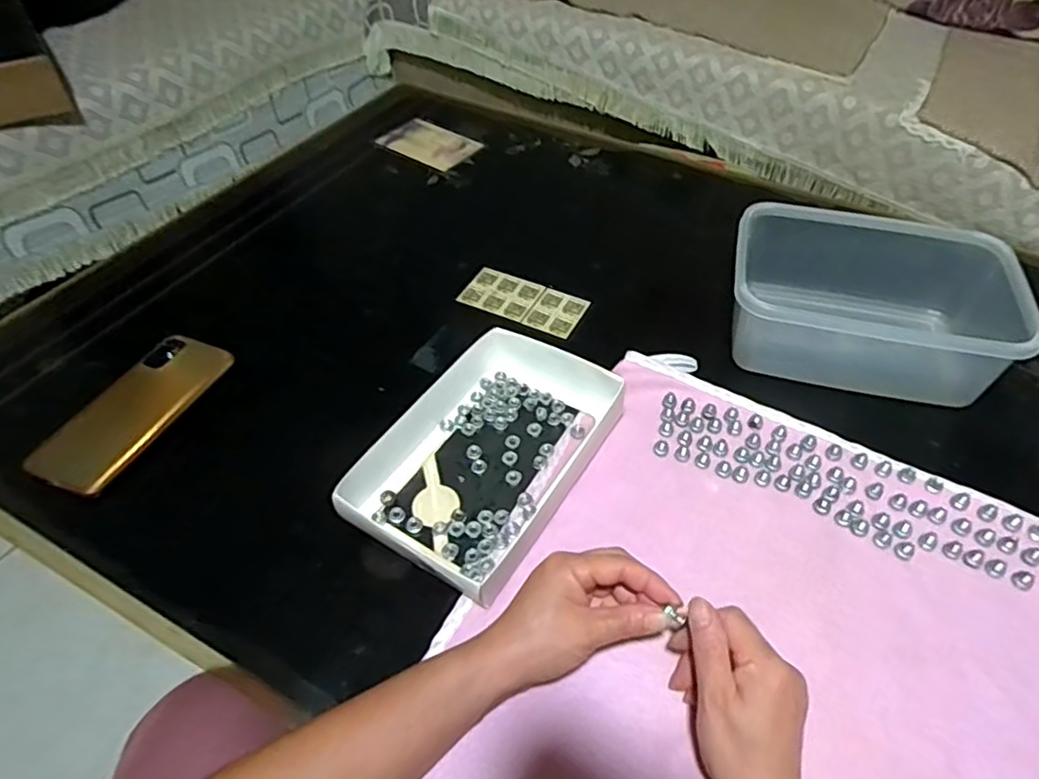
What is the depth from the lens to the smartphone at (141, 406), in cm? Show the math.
Edges: (52, 485), (204, 343)
Real span across the line of sight ≈ 17.6 cm
Apparent span = sqrt((204 - 52)^2 + (485 - 343)^2) = 208 px
Focal length ≈ 630 px
Distance from the camera = focal length * real span / apparent span = 630 * 17.6 / 208 = 53.3 cm
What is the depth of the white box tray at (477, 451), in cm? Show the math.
Edges: (551, 346), (405, 558)
Real span across the line of sight ≈ 20.8 cm
Apparent span = sqrt((551 - 405)^2 + (558 - 346)^2) = 257 px
Distance from the camera = focal length * real span / apparent span = 630 * 20.8 / 257 = 51.0 cm
